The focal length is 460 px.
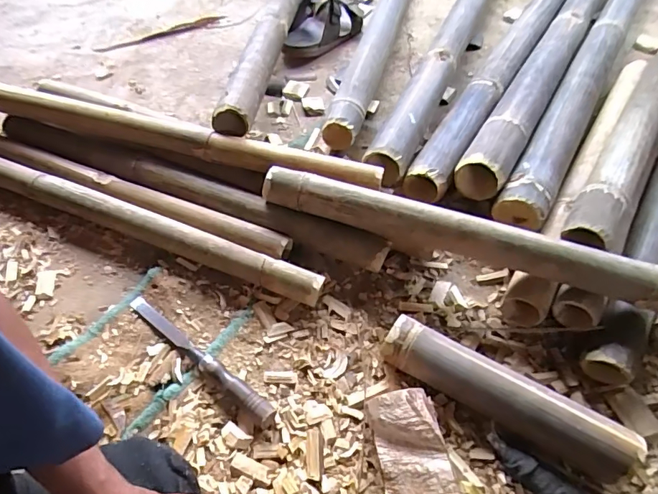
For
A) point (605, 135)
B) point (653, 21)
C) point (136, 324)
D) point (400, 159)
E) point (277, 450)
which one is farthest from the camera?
point (653, 21)

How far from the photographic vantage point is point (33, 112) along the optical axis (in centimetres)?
68.9

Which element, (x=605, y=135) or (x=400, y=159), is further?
(x=605, y=135)

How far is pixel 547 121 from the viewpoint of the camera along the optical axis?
75.7cm

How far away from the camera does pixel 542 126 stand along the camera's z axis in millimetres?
754

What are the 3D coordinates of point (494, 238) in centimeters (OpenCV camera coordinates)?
(19.6, -1.0, 57.1)

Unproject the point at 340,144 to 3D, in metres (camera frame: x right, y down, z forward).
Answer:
(0.018, -0.172, 0.784)

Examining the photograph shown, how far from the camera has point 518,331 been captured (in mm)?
611

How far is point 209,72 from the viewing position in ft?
3.042

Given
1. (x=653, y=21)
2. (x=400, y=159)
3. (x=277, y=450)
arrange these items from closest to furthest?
(x=277, y=450) → (x=400, y=159) → (x=653, y=21)

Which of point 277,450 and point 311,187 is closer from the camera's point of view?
point 277,450

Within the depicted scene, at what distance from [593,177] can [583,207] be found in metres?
0.068

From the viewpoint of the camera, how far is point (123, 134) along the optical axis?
2.196 ft

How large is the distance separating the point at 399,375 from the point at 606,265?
263mm

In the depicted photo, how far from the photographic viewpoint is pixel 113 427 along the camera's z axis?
0.496m

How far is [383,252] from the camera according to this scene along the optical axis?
627mm

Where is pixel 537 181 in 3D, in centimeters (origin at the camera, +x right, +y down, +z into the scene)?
(28.2, -9.0, 65.8)

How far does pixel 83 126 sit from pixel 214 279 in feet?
1.045

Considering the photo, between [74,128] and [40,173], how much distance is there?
0.085 metres

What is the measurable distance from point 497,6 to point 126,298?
1037mm

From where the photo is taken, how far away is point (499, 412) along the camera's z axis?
0.517 m

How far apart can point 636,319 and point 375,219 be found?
32.6cm

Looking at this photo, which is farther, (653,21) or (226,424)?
(653,21)
